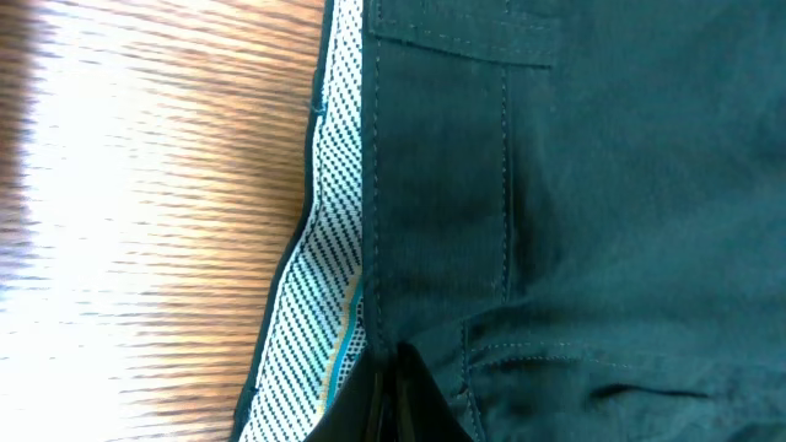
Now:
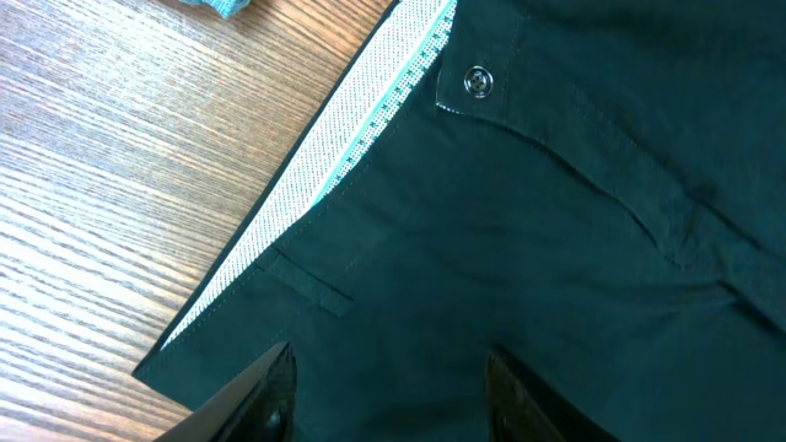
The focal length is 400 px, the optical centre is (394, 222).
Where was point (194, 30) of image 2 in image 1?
out of view
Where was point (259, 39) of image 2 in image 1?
out of view
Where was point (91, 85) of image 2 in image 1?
out of view
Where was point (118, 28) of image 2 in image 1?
out of view
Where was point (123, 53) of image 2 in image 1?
out of view
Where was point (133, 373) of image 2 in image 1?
out of view
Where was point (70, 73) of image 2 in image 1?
out of view
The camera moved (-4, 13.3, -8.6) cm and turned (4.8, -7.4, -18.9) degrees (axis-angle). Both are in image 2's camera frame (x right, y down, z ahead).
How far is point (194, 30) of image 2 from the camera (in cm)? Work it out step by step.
In image 1: out of view, so can't triangulate
Depth by eye ~ 16.7 cm
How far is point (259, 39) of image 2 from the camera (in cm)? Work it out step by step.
In image 1: out of view, so can't triangulate
Depth by eye ~ 17.4 cm
